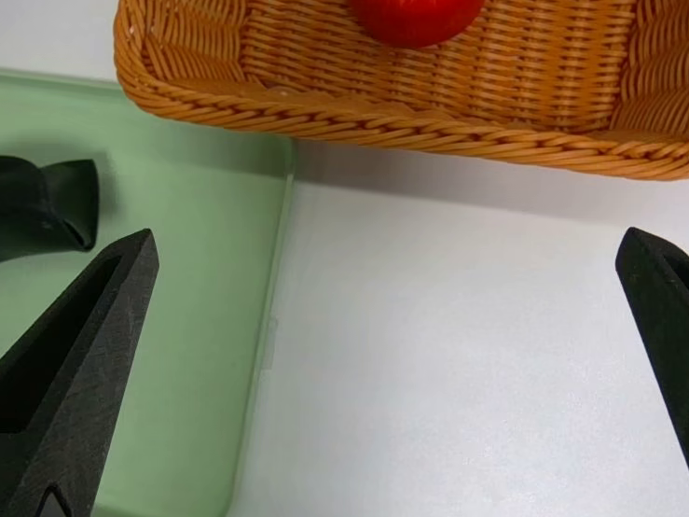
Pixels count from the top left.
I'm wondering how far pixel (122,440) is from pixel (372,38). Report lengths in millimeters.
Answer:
287
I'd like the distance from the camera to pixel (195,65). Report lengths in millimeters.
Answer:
331
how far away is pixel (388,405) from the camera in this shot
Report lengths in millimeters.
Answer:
354
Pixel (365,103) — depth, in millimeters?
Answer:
345
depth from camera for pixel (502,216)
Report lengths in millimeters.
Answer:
357
